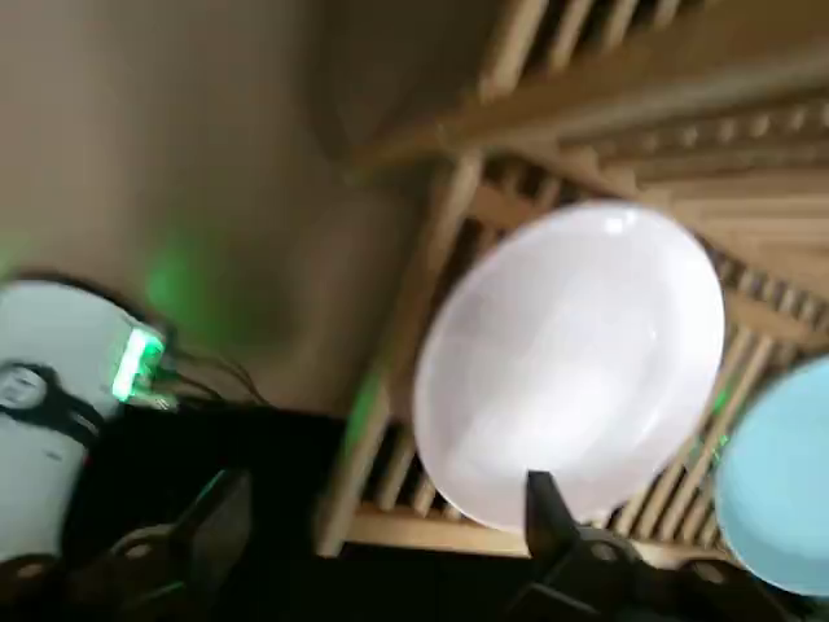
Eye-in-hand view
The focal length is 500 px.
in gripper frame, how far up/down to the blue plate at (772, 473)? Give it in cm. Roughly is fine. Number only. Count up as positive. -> -8
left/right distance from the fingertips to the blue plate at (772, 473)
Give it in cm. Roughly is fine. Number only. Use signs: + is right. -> +26
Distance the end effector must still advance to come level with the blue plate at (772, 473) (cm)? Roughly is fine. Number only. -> 19
